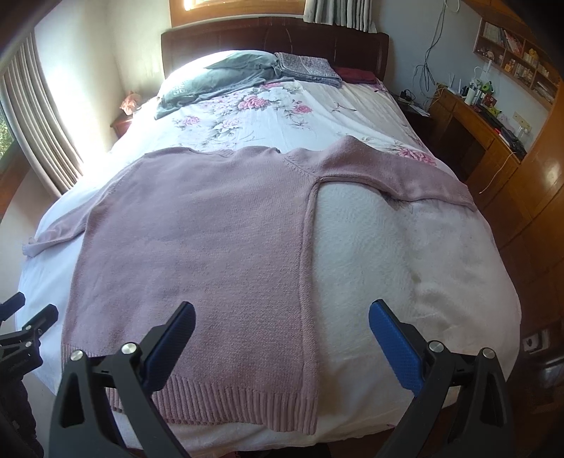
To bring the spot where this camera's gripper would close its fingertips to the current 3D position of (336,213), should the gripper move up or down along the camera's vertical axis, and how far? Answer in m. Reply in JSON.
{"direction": "up", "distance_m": 0.075}

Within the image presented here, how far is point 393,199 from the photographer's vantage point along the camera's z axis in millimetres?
408

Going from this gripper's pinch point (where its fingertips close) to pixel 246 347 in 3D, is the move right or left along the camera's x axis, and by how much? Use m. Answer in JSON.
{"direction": "left", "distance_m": 0.041}

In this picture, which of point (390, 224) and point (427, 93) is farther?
point (427, 93)

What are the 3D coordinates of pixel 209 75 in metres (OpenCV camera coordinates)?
(-0.428, -0.971, 0.952)

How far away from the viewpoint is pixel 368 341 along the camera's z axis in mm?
214

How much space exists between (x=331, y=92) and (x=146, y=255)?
4.128ft

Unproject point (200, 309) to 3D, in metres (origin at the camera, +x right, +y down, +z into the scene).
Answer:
(-0.099, 0.085, 0.242)

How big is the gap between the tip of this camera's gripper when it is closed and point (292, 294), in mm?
111

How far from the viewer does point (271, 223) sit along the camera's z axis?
29.2 cm

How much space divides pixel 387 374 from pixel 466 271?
11.48 inches

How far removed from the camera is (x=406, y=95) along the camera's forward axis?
58.03 inches

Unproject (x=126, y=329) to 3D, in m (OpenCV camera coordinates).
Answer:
(-0.227, 0.129, 0.236)

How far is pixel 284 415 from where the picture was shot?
0.20m

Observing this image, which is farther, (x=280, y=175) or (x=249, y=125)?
(x=249, y=125)

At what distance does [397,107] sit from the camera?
3.566 ft

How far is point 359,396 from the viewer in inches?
8.11

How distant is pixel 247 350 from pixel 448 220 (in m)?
0.47

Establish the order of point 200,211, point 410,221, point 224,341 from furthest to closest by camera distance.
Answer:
point 410,221 > point 200,211 > point 224,341

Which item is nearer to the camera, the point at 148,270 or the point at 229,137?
the point at 148,270

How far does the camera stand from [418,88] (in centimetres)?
144.6

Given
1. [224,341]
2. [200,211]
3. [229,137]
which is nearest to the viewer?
[224,341]

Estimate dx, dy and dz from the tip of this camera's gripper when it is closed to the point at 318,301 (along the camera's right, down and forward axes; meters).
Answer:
(0.039, 0.032, 0.104)

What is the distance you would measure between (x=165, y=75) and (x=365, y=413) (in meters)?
2.15

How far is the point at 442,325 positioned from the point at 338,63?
187.2 cm

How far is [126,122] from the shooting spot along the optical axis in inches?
50.49

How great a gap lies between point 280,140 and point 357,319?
2.137 feet
